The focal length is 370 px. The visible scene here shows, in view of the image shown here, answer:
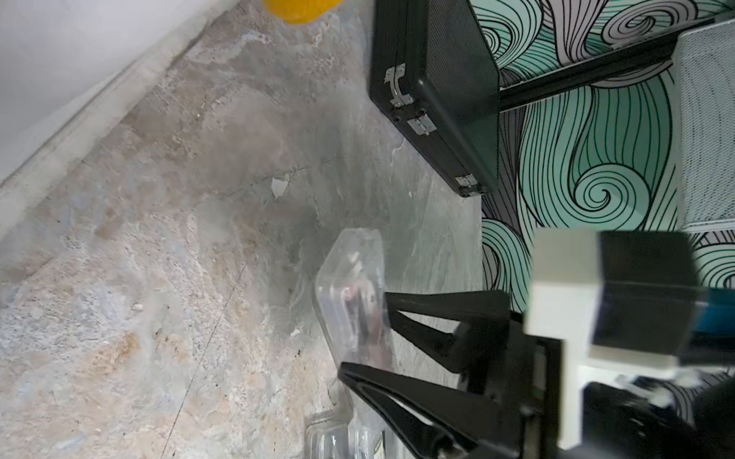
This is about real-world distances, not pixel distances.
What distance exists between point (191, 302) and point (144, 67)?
0.133 metres

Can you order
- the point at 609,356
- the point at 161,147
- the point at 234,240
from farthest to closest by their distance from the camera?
the point at 234,240, the point at 161,147, the point at 609,356

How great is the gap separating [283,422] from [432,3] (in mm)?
431

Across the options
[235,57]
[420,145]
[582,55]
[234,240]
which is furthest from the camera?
[582,55]

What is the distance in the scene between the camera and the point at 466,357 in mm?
239

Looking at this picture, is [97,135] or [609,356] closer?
[609,356]

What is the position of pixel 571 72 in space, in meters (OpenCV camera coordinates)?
(0.370, -0.268, 0.802)

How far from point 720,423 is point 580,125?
2.312ft

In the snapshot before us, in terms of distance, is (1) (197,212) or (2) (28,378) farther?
(1) (197,212)

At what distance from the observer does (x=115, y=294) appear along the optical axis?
178 millimetres

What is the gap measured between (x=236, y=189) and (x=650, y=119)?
76.1 cm

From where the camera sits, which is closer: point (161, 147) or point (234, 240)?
point (161, 147)

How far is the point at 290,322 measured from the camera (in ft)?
0.951

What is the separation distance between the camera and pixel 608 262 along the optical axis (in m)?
0.138

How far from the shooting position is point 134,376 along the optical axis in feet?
0.587

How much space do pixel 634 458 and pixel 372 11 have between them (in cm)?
45.9

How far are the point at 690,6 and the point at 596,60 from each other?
0.408 ft

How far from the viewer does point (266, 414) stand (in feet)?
0.844

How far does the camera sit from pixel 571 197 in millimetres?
781

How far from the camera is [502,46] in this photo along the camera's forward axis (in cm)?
74.5

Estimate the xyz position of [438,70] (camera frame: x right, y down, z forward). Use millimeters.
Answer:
(72, -161, 448)

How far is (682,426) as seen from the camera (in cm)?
19.6

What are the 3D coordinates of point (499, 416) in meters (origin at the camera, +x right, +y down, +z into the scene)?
(0.061, 0.083, 0.177)
